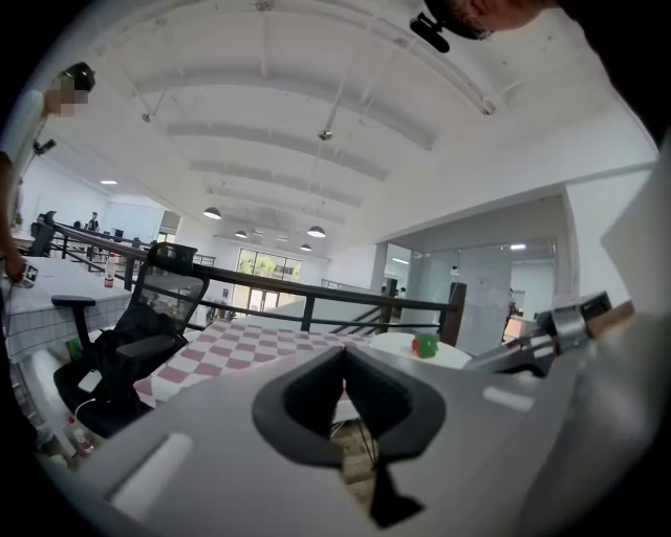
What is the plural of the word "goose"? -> The plural of "goose" is "geese".
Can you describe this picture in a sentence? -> A wide fisheye view from a gripper shows a bright white room with a curved ceiling, a black office chair, tables with checked cloths, a dark railing and people at the edges.
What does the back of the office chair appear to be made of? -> It appears to be made of black mesh.
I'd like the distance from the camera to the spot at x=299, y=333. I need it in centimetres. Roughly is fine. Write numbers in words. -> Ninety centimetres
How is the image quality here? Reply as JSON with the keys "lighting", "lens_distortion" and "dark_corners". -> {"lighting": "bright", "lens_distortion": "strong fisheye", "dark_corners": true}
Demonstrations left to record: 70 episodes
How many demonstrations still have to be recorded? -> There are 70 episodes left to record.
